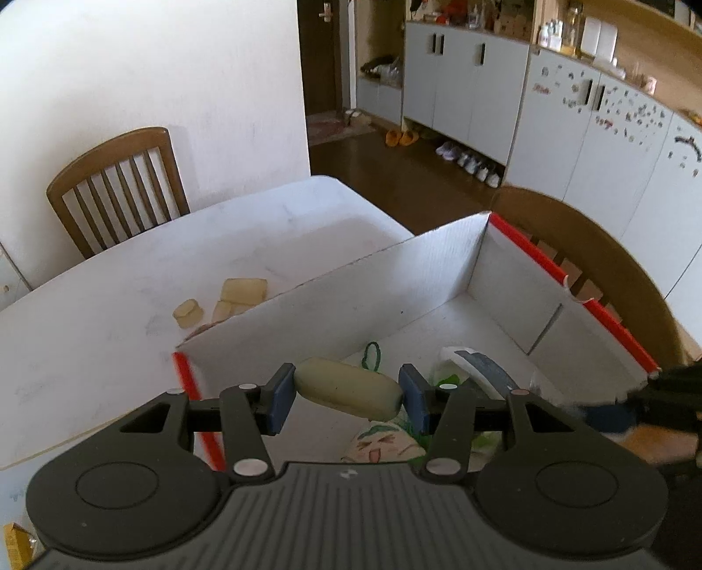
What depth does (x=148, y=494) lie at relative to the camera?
0.05 metres

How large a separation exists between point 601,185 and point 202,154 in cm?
184.5

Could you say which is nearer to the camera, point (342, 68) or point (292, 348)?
point (292, 348)

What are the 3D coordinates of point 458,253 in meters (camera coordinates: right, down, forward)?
(0.103, -0.037, 0.292)

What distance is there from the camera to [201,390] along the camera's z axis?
7.07 inches

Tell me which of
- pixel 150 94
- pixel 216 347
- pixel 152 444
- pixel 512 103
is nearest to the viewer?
pixel 152 444

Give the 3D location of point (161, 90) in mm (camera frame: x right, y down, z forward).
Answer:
(-597, -652, 783)

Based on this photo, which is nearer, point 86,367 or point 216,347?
point 216,347

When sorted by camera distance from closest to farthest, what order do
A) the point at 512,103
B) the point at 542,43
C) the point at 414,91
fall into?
the point at 542,43 < the point at 512,103 < the point at 414,91

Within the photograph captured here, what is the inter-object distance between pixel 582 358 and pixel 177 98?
1.20 m

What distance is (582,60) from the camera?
99.1cm

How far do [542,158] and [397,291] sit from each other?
1.78 m

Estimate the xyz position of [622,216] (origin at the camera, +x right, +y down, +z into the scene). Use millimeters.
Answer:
(1415, -391, 1215)

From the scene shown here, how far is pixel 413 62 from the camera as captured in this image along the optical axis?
1.90 meters

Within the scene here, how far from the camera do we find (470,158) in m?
2.00

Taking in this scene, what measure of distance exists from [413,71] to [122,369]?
2467 millimetres

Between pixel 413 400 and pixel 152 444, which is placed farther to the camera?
pixel 413 400

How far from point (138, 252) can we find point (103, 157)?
65.9 cm

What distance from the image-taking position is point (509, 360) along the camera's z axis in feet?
0.97

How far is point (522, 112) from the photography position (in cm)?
144.8

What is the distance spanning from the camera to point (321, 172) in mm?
2080

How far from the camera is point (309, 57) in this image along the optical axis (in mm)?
2284

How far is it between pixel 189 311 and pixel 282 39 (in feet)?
3.49
